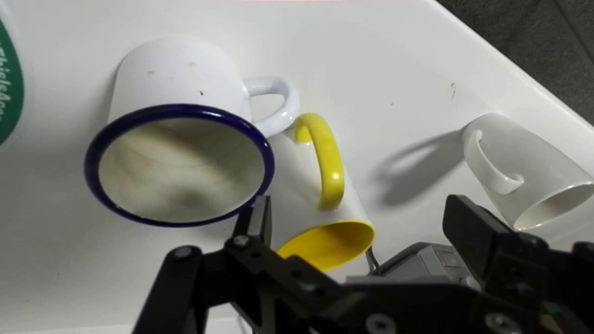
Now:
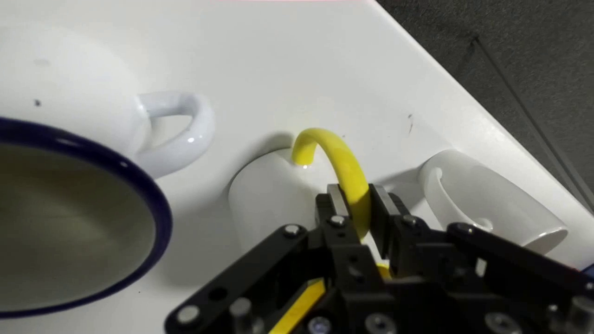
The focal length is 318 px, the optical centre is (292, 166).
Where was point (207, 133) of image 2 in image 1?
[295, 108]
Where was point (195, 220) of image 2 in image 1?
hidden
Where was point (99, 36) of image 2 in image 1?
[214, 38]
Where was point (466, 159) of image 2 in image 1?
[507, 122]
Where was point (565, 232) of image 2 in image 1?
[593, 186]
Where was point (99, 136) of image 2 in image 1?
[235, 112]
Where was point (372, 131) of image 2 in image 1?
[418, 99]
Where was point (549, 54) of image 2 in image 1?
out of view
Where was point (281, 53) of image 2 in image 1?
[343, 39]
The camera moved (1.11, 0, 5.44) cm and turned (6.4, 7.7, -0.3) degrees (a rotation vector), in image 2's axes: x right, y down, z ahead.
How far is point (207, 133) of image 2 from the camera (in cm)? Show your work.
Same point in image 1: (295, 108)
Lens distortion: small
With the camera's turn undone = (295, 108) rotated by (-6.4, -7.7, 0.3) degrees = (252, 144)
Parallax in x = 252 - 207 = 45 px
Pixels from centre = 252 - 292 = -40 px
Depth = (focal length * move right - pixels from centre * move ahead) / parallax = (318 * 1.11 - (-40) * 5.44) / 45 = (352.98 - (-217.6)) / 45 = 570.58 / 45 = 12.7 cm
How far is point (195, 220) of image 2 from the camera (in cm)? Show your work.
Same point in image 1: hidden, so can't triangulate
Estimated depth ≈ 24.1 cm
